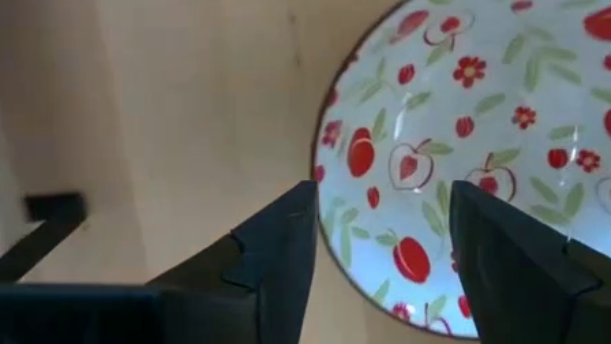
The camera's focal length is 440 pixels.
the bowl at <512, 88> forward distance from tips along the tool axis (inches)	2.7
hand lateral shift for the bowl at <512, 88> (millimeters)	54 right
